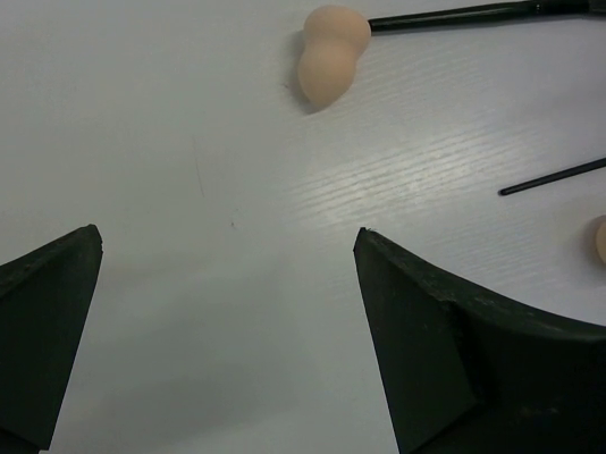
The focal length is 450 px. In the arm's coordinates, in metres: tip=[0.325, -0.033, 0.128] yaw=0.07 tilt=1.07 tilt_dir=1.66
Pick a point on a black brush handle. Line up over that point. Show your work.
Black brush handle: pixel (566, 5)
Going straight down, the gripper lands at: (243, 253)
Error right in the image ~ 0.206 m
Error up in the image ~ 0.151 m
Image right, in the arm's axes = (cos(yaw), sin(yaw)) = (cos(0.07), sin(0.07)) = (0.998, 0.070)
Image up, in the arm's axes = (-sin(yaw), cos(yaw)) = (-0.070, 0.998)
Move = error right * image right + error up * image up = 0.206 * (0.998, 0.070) + 0.151 * (-0.070, 0.998) = (0.195, 0.165) m
Goal = tip + move = (0.325, -0.033) + (0.195, 0.165) = (0.520, 0.132) m
Distance to move = sqrt(0.195**2 + 0.165**2) = 0.255 m
Lined up before the move (within 0.02 m)? 0.255 >= 0.02, so no
